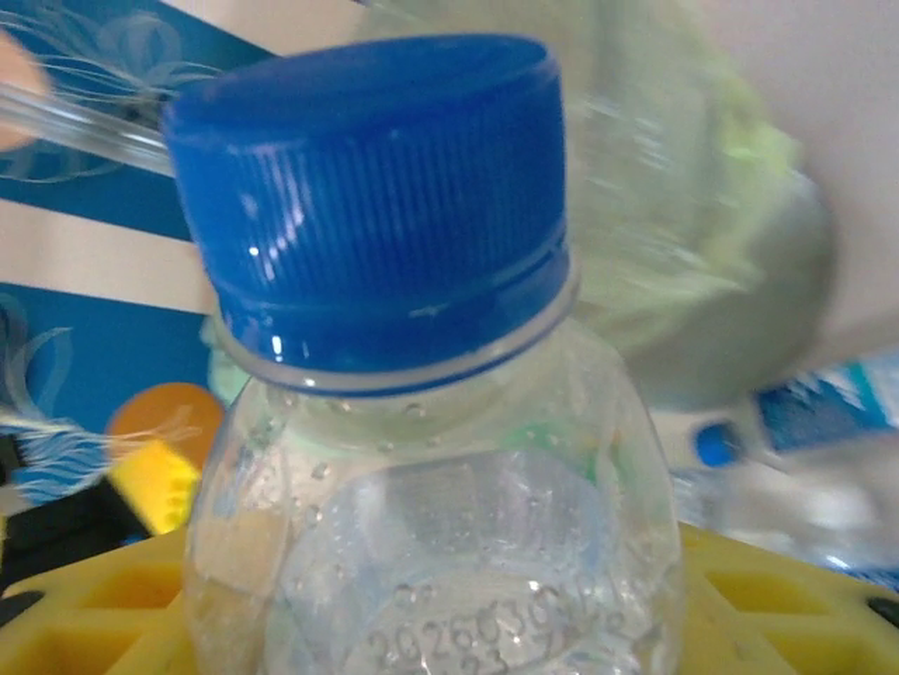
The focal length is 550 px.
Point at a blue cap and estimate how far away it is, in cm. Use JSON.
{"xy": [717, 442], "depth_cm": 36.6}
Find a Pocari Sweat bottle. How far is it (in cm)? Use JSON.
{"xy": [436, 362], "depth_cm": 6.9}
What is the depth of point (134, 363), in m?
0.754
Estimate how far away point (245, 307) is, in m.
0.069
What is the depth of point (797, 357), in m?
0.367
